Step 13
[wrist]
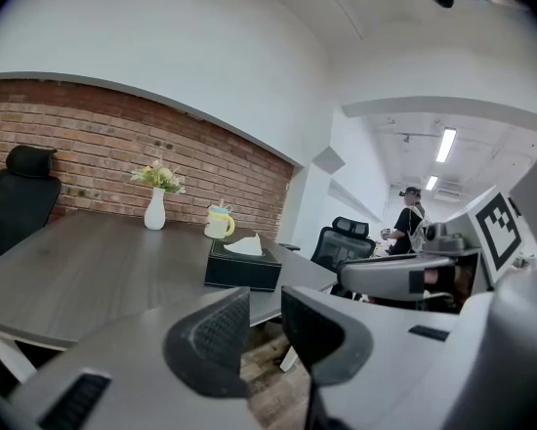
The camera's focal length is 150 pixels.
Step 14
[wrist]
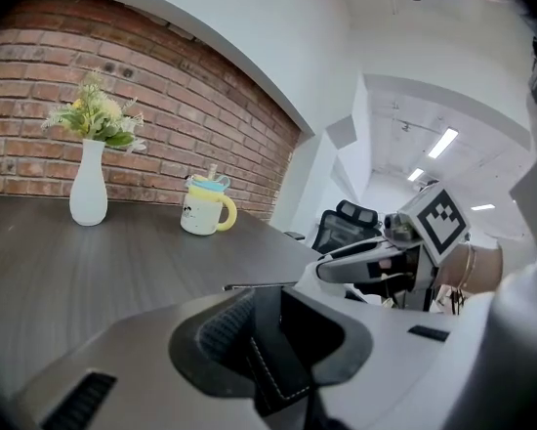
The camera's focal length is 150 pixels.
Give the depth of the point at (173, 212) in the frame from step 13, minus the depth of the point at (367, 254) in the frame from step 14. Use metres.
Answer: 0.669 m.
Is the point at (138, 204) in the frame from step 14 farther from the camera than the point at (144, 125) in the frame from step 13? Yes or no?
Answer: No.
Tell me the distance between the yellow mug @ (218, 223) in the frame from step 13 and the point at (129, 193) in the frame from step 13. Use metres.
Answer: Approx. 0.546 m.
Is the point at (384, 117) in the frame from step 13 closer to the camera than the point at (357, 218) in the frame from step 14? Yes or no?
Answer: No.
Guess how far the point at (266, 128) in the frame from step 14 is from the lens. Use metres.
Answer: Approx. 0.804 m.
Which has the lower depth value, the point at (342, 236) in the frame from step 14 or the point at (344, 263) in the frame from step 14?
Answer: The point at (344, 263) in the frame from step 14.
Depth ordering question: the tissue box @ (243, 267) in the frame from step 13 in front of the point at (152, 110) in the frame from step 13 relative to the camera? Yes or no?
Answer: Yes.
